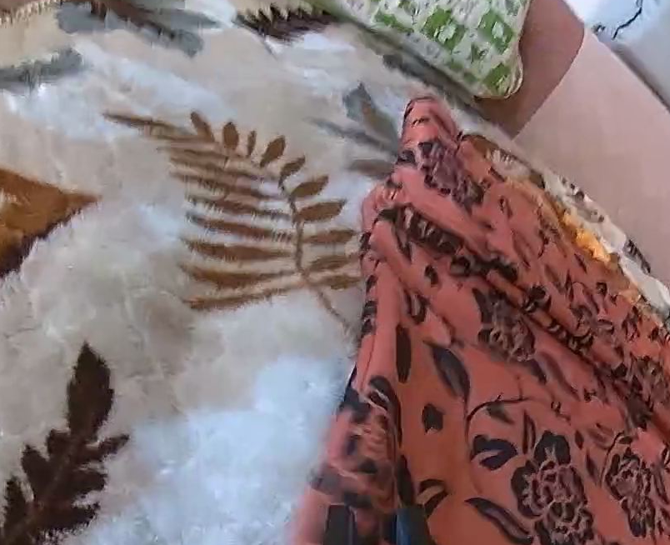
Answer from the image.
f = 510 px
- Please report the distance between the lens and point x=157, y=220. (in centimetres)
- 21.7 centimetres.
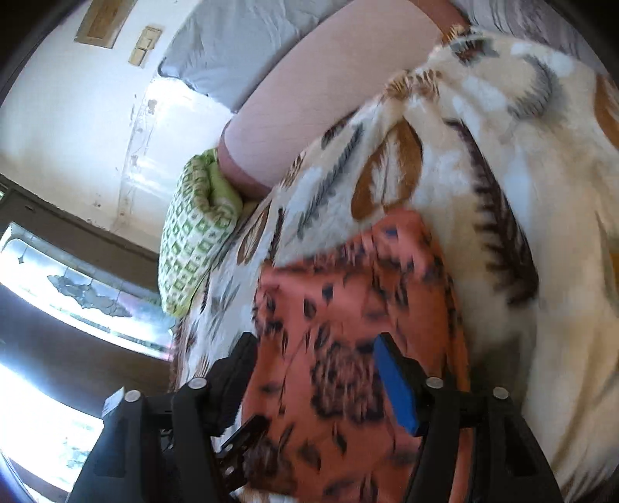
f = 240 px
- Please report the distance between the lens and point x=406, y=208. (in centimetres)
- 23.7 centimetres.
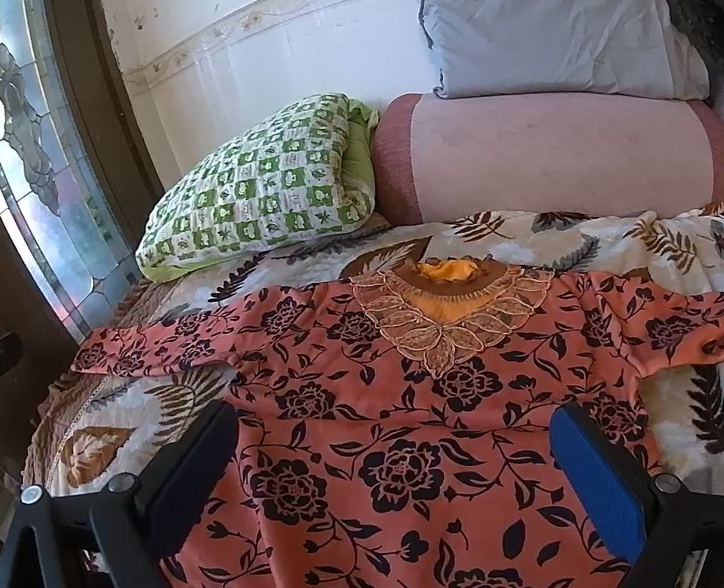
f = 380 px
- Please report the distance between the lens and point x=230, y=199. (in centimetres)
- 65.8 centimetres.
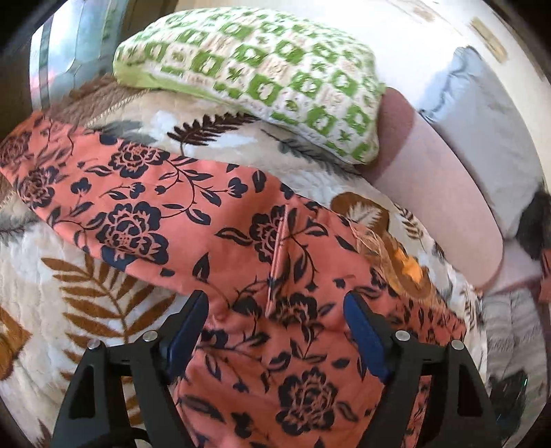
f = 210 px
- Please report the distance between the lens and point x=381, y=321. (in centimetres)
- 8.2 centimetres.
